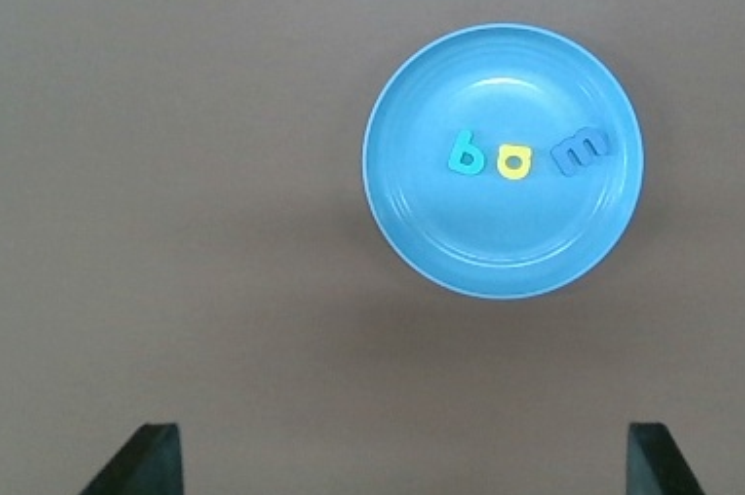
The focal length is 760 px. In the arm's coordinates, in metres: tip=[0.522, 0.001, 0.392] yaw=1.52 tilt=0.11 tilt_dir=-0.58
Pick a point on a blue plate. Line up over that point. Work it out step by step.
Blue plate: at (502, 147)
Where the gripper would land: (470, 143)
Error right in the picture ≈ 0.023 m
Error up in the picture ≈ -0.004 m
Picture right, in the arm's axes = (cos(yaw), sin(yaw)) = (cos(1.52), sin(1.52)) = (0.051, 0.999)
Picture up, in the arm's axes = (-sin(yaw), cos(yaw)) = (-0.999, 0.051)
Move = error right × picture right + error up × picture up = 0.023 × (0.051, 0.999) + (-0.004) × (-0.999, 0.051) = (0.005, 0.023) m
Goal = tip + move = (0.522, 0.001) + (0.005, 0.023) = (0.527, 0.024) m
Distance to move = √(0.005² + 0.023²) = 0.024 m
Lined up to begin with (within 0.02 m)? 0.024 ≥ 0.02, so no
